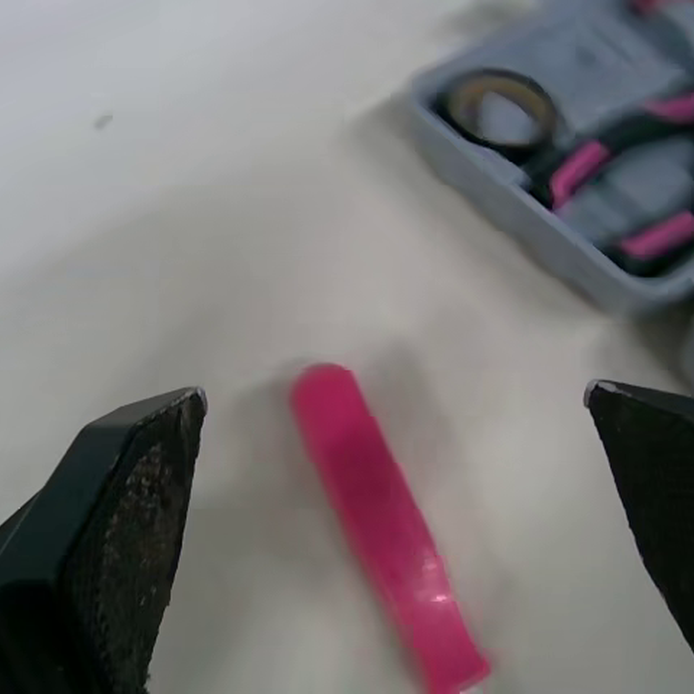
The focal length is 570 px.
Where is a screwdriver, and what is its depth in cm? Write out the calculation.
Position in the image: (380, 555)
Edges: (350, 546), (421, 513)
Span in the image = √((421 - 350)² + (546 - 513)²) = 78 px
Actual span ≈ 1.9 cm
Distance from the camera = focal length · actual span / span in the image = 570 · 1.9 / 78 = 13.9 cm
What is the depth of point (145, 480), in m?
0.073
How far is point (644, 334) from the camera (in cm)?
17.1
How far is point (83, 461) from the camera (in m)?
0.067
